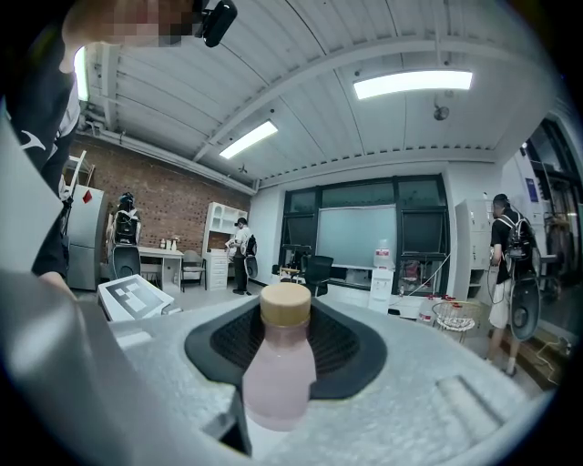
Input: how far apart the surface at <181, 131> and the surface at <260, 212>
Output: about 2.54 m
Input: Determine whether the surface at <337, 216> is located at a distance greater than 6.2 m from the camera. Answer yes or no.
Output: no
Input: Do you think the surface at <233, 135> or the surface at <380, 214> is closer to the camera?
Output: the surface at <233, 135>
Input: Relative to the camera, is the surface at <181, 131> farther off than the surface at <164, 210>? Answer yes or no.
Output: no
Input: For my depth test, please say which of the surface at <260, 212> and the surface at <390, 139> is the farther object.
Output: the surface at <260, 212>
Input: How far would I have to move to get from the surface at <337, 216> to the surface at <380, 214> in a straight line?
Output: about 0.85 m
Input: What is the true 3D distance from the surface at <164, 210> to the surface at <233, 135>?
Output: about 1.97 m
